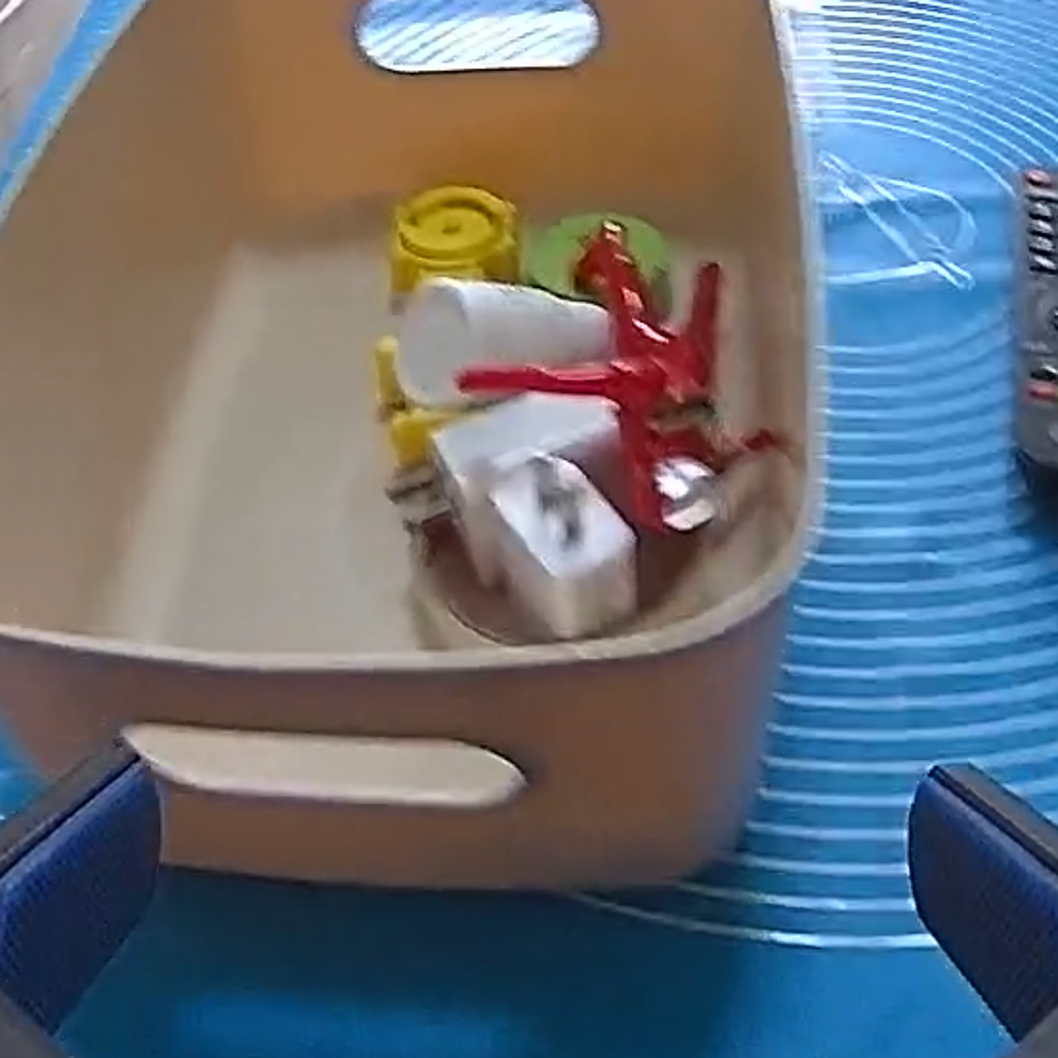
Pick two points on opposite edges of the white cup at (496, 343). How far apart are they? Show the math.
Physical size ~ 6.0 cm
Edge pixels: (396, 343), (610, 343)
Size in the image = 610 - 396 = 214 px
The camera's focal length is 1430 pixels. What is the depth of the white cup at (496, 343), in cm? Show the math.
Distance from the camera = focal length * physical size / size in the image = 1430 * 6.0 / 214 = 40.1 cm
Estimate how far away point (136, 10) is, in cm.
42.5
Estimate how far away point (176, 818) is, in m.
0.312
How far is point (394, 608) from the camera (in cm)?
39.9
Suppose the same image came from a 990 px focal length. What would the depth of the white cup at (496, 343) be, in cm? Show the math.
Distance from the camera = focal length * physical size / size in the image = 990 * 6.0 / 214 = 27.8 cm
